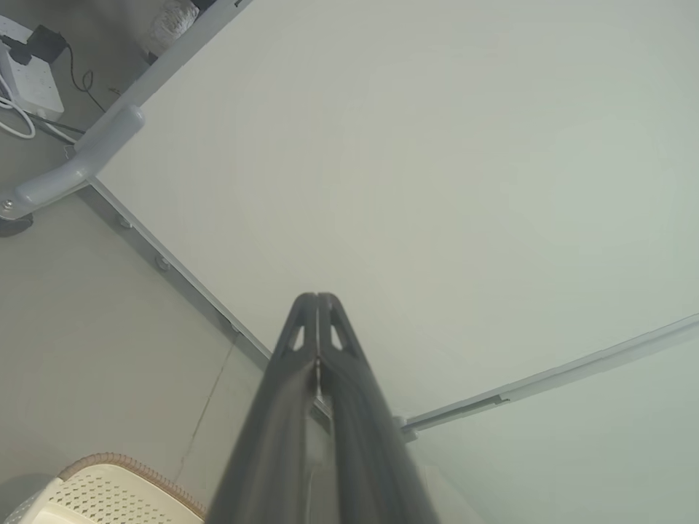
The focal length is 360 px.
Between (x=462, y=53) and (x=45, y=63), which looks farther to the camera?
(x=45, y=63)

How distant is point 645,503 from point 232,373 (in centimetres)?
145.6

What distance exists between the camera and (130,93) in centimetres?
57.7

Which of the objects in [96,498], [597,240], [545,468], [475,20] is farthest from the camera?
[545,468]

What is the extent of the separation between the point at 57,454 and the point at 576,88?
938mm

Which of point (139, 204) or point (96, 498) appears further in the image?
point (139, 204)

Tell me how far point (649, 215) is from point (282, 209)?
0.681 meters

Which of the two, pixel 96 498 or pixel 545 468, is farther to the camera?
pixel 545 468

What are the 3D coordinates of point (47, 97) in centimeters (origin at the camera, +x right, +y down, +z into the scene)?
(-64.3, -35.4, 70.3)

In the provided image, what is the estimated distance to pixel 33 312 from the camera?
0.505 meters

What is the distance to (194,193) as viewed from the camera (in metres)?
0.661

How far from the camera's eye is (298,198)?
26.22 inches

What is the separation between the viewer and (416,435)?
1030mm

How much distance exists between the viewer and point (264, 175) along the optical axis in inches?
25.35

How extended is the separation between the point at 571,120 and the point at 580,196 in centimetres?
14.2

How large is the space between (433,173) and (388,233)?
13.8cm

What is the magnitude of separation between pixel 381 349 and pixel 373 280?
0.202 metres

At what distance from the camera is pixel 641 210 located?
673 millimetres

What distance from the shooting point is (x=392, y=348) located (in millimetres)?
861

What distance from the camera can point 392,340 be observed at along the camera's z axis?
846 millimetres

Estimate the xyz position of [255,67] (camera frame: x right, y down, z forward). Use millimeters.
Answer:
(-147, -306, 556)

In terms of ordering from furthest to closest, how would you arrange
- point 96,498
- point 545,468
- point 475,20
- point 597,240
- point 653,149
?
1. point 545,468
2. point 597,240
3. point 653,149
4. point 475,20
5. point 96,498

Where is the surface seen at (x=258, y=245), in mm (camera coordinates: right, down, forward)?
(-186, -33, 717)
